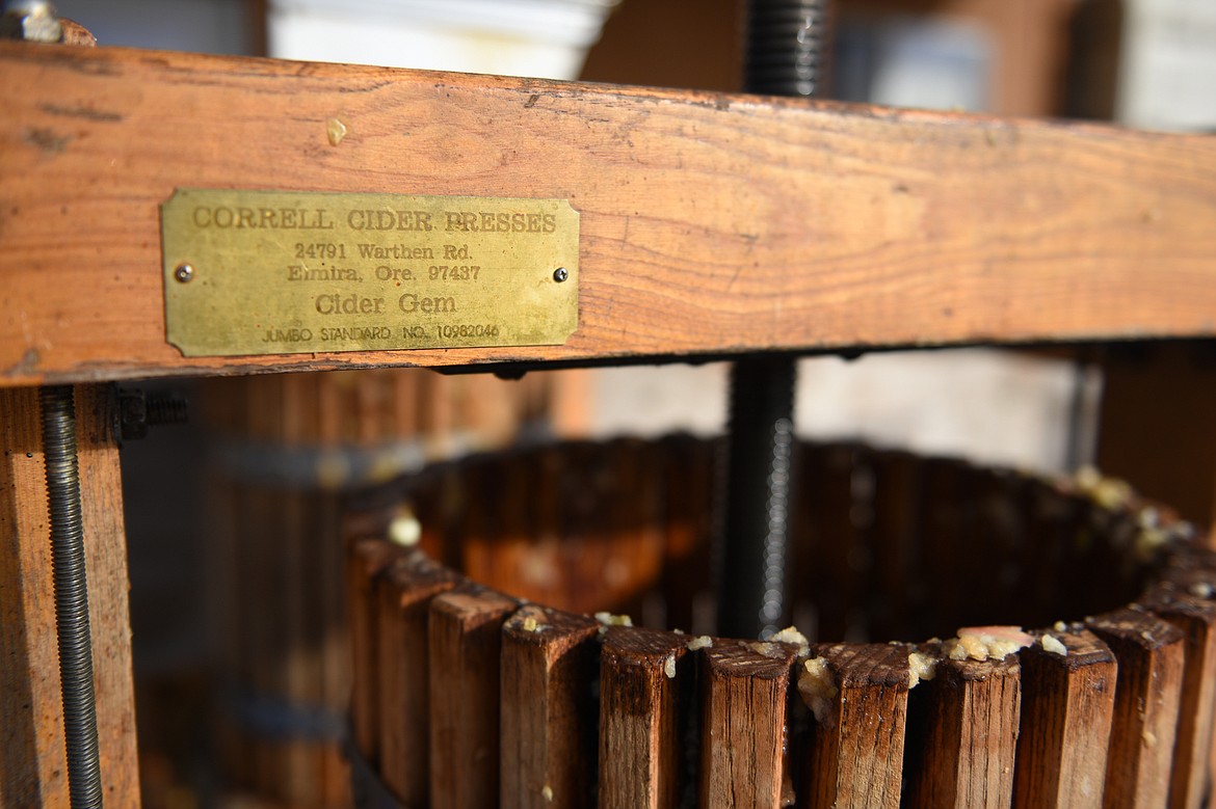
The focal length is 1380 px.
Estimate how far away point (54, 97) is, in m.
0.332
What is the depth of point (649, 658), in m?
0.384
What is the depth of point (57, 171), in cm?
33.3
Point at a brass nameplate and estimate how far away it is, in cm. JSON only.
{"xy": [365, 272], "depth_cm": 36.1}
